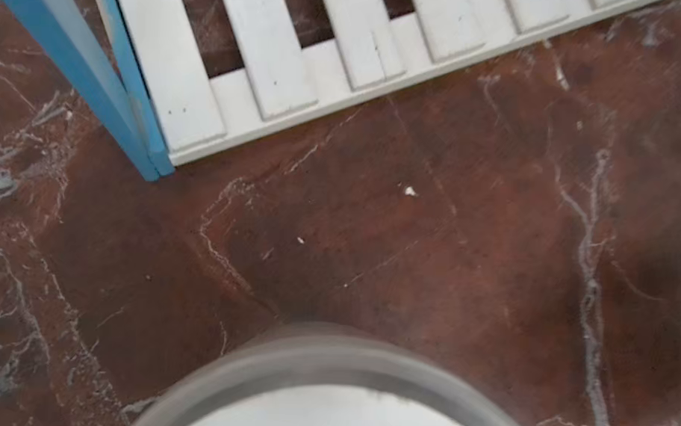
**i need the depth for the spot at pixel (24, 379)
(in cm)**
It's about 16 cm away.

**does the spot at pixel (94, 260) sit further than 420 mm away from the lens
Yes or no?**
No.

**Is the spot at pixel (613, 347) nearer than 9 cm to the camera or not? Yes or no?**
No.

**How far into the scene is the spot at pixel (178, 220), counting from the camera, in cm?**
The spot at pixel (178, 220) sits about 18 cm away.

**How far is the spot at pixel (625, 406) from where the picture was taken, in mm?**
Its depth is about 186 mm.

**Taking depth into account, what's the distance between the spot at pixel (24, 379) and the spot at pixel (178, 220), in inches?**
Roughly 3 in.

